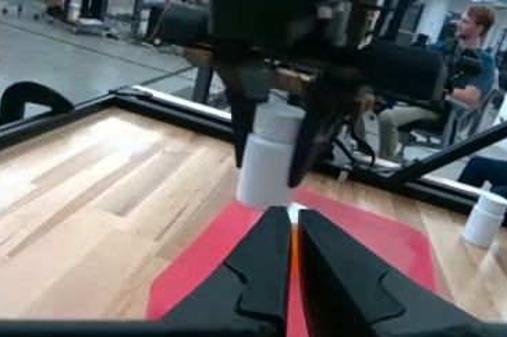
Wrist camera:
### Depth to the white cap seen at column 279, row 116, please.
1: 32 in
2: 19 in
3: 12 in
3

### Do you know how far the fingertips are from the white bottle seen at column 263, row 191?
1: 4 in
2: 2 in
3: 8 in
3

